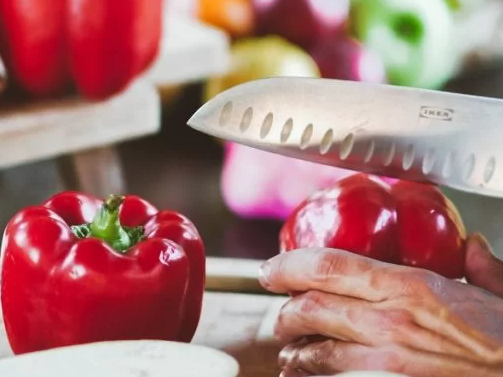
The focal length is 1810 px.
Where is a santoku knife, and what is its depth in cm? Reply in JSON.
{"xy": [417, 134], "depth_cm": 94.8}
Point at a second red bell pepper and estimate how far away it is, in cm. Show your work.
Position in the image: (99, 274)
Edge pixels: (1, 278), (203, 269)
Apparent span = sqrt((203 - 1)^2 + (278 - 269)^2) = 202 px
True span ≈ 9.9 cm
Depth = focal length * true span / apparent span = 1810 * 9.9 / 202 = 88.7 cm
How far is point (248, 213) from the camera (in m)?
1.117
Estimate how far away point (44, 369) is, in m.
0.824
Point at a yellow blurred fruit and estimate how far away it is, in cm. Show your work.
Position in the image: (262, 63)
Edge pixels: (204, 84), (308, 53)
Apparent span = sqrt((308 - 204)^2 + (84 - 53)^2) = 109 px
True span ≈ 7.1 cm
Depth = focal length * true span / apparent span = 1810 * 7.1 / 109 = 117.9 cm
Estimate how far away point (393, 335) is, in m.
0.858
